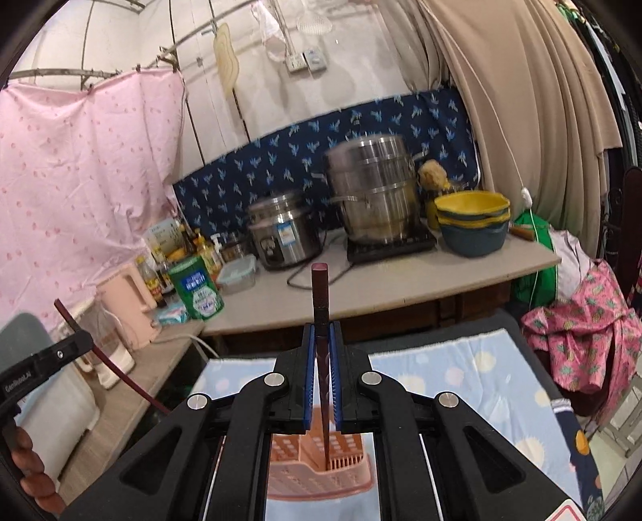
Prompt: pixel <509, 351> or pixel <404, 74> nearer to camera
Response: pixel <509, 351>

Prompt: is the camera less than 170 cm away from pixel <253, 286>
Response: yes

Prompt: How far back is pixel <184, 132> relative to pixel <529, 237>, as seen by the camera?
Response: 47.6 cm

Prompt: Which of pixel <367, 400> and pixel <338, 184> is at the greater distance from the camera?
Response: pixel <338, 184>

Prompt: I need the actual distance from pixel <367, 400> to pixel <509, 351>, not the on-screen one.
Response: 43.0 cm

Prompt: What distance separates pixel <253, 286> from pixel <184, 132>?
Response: 97.4 cm

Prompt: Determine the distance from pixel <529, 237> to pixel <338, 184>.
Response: 63.7 cm

